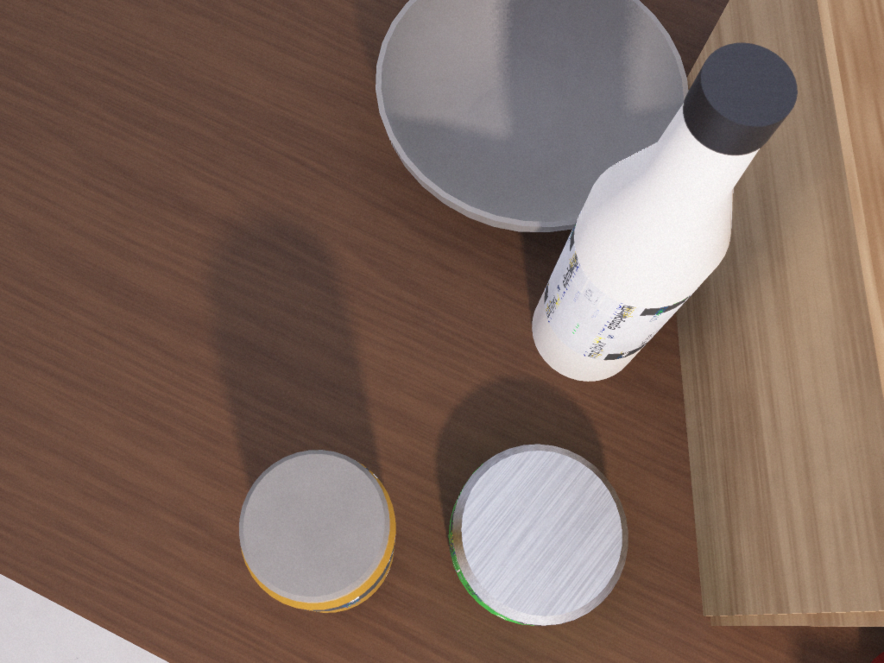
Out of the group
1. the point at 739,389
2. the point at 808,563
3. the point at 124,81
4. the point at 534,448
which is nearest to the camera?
the point at 808,563

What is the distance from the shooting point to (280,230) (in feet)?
1.607

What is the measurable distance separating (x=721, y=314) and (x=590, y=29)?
202mm

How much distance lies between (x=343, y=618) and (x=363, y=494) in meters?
0.113

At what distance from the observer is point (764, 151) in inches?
14.77

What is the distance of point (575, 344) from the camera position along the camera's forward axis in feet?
1.398

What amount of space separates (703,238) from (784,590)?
147mm

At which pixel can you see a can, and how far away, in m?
(538, 535), 0.409 m

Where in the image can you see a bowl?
(524, 101)

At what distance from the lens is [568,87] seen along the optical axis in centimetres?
52.6

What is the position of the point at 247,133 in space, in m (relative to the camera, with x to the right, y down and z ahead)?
(-0.115, -0.117, 0.509)

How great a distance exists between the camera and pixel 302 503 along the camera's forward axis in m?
0.340

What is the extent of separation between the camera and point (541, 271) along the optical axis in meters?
0.491

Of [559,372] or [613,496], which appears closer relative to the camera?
[613,496]

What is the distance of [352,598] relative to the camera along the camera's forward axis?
0.348 meters

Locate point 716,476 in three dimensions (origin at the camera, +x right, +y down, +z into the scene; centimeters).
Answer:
(13.4, 7.1, 42.1)

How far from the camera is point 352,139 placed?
0.511 meters

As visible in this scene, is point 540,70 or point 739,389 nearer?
point 739,389

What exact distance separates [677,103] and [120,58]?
12.97 inches
